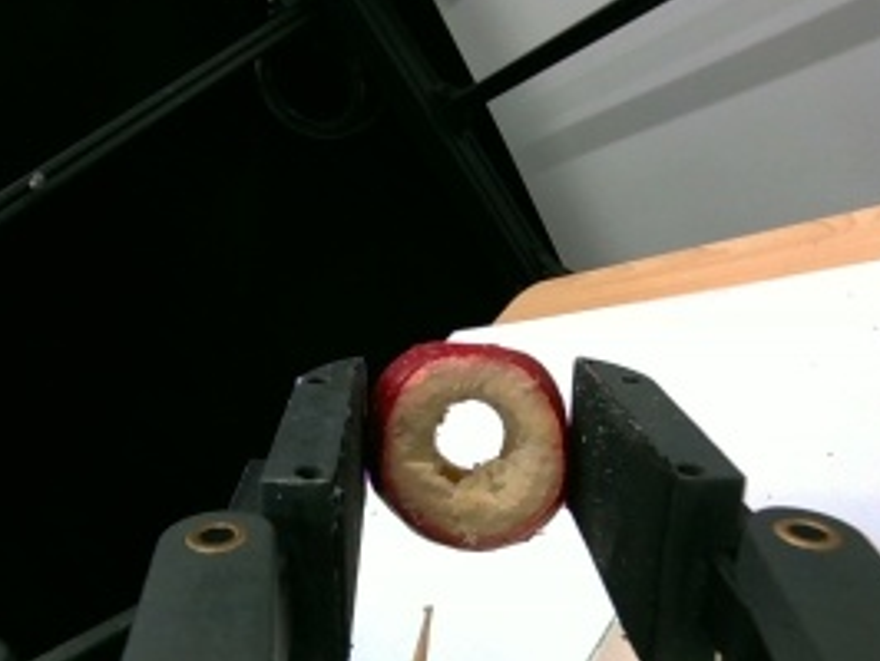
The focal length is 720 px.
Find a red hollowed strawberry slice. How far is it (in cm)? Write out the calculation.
Pixel: (481, 507)
Edge pixels: (468, 345), (468, 546)
Apparent size = 546 - 345 = 201 px
Real size: about 2.3 cm
Distance from the camera = focal length * real size / apparent size = 720 * 2.3 / 201 = 8.2 cm
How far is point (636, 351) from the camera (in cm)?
42.6
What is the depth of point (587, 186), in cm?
168.0
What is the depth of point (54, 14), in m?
1.036
